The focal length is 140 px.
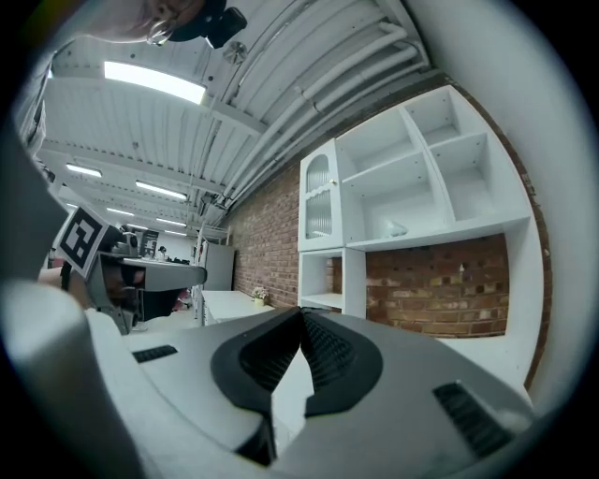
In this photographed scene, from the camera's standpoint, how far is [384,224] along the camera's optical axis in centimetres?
70.5

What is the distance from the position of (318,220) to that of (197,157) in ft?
8.81

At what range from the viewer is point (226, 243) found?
3065 millimetres

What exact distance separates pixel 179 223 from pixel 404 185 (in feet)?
17.91

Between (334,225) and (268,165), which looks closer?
(334,225)

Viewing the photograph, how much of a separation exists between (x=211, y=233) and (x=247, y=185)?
5.611 ft

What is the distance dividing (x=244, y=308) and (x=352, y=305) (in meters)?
1.13

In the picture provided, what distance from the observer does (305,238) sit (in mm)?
781

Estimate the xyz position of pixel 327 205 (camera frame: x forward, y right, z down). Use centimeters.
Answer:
(70.7, 13.7, -16.9)

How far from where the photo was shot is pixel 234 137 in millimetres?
1713

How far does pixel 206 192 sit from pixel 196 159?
1.27 m

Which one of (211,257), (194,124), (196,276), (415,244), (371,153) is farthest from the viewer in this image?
(211,257)

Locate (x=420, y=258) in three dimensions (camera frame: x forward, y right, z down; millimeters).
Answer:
(594, 617, 105)

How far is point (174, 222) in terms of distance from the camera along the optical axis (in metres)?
3.69

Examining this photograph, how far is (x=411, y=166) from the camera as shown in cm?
48.4

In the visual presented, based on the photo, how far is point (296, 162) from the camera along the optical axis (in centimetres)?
160.5

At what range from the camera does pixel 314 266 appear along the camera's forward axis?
0.83 metres

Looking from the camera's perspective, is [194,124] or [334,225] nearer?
[334,225]

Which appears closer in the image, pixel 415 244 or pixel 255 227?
pixel 415 244

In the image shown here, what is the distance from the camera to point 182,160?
6.583ft

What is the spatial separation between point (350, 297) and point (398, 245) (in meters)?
0.31

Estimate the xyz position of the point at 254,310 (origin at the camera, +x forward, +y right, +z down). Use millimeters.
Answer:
(1255, -451, 702)

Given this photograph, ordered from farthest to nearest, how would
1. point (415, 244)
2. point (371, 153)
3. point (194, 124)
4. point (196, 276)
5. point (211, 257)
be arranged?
point (211, 257) > point (194, 124) > point (371, 153) > point (415, 244) > point (196, 276)
